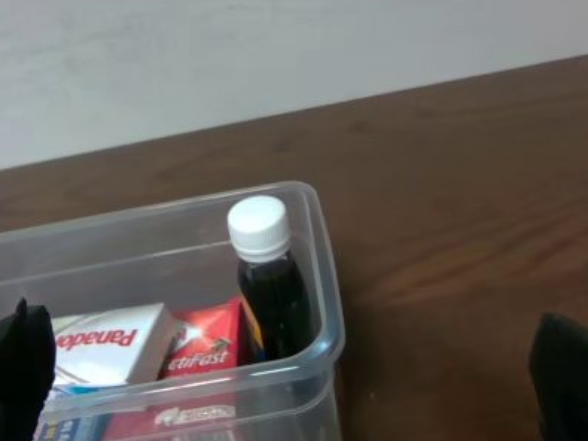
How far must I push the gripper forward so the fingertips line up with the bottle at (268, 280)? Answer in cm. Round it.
11 cm

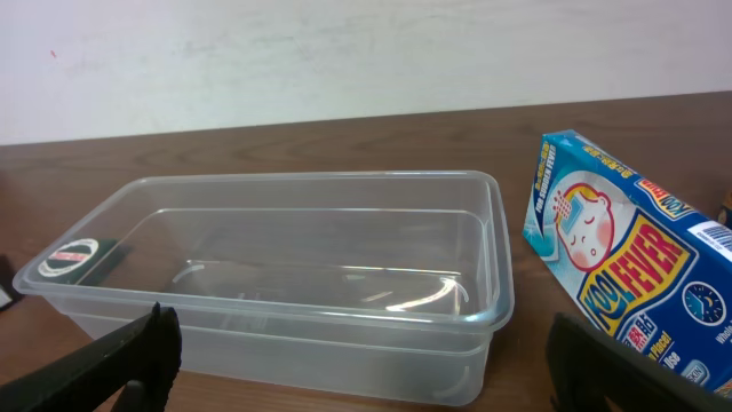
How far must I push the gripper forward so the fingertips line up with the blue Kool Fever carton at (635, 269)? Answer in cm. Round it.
11 cm

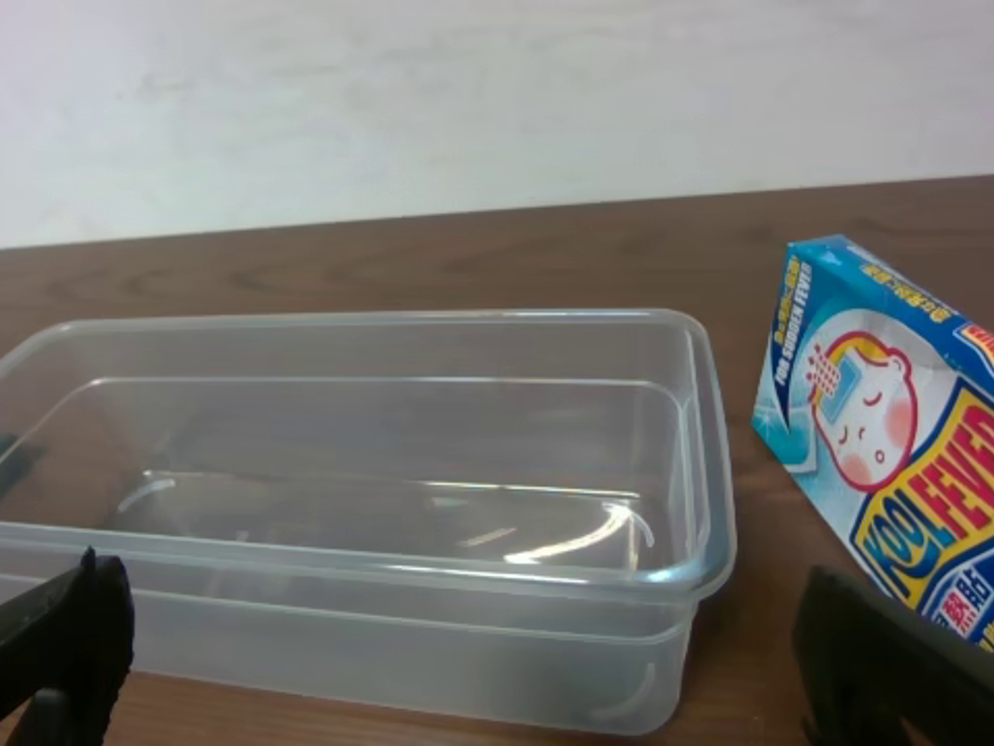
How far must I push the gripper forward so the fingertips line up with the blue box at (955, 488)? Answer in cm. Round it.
11 cm

